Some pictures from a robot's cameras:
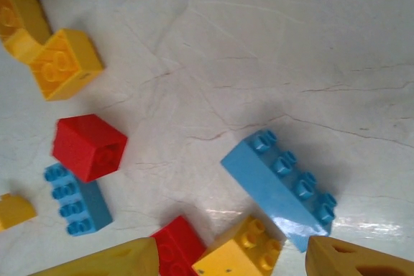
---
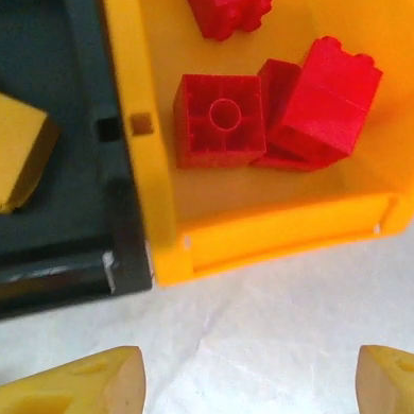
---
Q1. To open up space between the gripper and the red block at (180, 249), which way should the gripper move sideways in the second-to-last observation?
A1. right

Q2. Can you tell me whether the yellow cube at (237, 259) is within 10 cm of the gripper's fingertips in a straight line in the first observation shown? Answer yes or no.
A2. yes

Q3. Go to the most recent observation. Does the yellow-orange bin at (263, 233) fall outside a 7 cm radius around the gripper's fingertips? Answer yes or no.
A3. yes

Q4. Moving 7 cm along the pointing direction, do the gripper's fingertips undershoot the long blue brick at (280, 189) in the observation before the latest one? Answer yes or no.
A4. no

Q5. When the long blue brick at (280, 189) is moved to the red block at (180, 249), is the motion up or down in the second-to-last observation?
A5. down

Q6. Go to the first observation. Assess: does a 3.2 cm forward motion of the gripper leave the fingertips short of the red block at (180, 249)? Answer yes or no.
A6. yes

